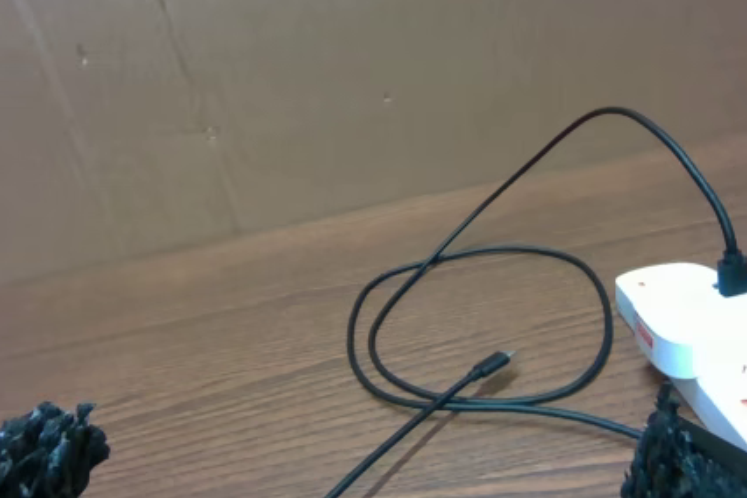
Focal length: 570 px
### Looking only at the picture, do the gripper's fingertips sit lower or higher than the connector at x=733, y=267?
lower

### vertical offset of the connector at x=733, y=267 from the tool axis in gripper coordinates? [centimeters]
down 6.3

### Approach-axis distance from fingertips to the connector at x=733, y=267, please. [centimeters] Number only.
17.8

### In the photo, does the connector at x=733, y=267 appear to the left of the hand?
no

